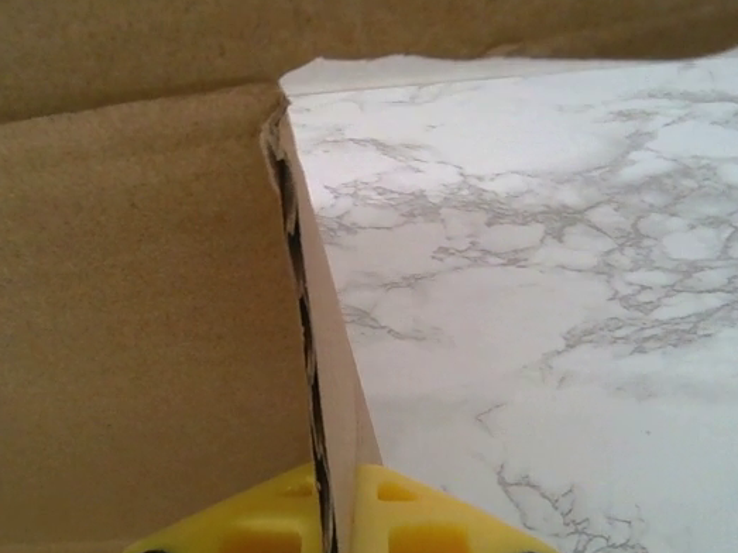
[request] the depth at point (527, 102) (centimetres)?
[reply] 42.6 centimetres or so.
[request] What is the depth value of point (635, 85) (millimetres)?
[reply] Estimated at 422 millimetres.
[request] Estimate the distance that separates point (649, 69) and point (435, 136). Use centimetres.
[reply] roughly 17.7 centimetres
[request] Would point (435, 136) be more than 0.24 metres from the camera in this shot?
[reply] Yes
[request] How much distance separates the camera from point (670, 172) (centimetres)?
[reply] That's 35.1 centimetres.
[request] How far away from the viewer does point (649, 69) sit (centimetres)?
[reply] About 43.4 centimetres.
